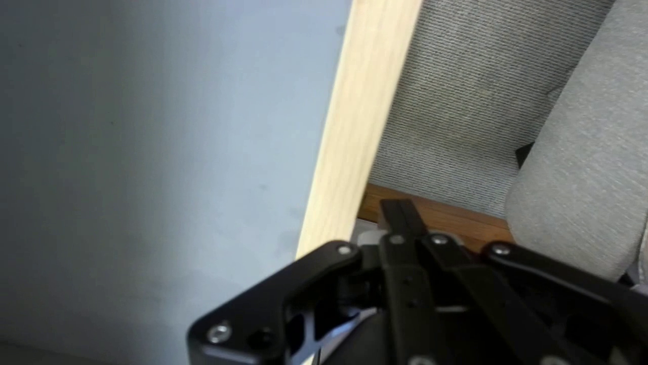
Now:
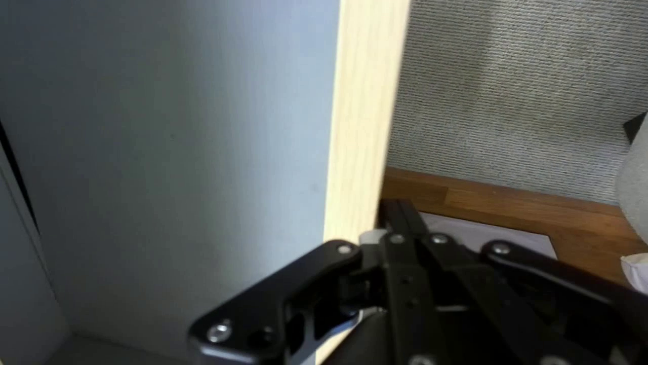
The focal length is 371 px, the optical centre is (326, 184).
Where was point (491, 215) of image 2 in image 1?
hidden
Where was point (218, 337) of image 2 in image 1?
on the gripper
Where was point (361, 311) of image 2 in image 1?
moved
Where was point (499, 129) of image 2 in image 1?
[416, 143]
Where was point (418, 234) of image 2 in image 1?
on the gripper
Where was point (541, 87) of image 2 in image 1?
[455, 110]
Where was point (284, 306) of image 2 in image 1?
on the gripper
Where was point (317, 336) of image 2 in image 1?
on the gripper
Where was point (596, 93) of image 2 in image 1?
[497, 121]
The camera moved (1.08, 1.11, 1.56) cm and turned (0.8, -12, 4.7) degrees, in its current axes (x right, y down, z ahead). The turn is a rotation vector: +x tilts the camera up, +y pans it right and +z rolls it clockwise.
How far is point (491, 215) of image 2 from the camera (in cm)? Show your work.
Match in image 1: hidden, so can't triangulate
Depth ≈ 104.9 cm
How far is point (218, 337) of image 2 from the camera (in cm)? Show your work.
Match in image 1: it moves with the camera, so can't triangulate
Depth ≈ 8.3 cm
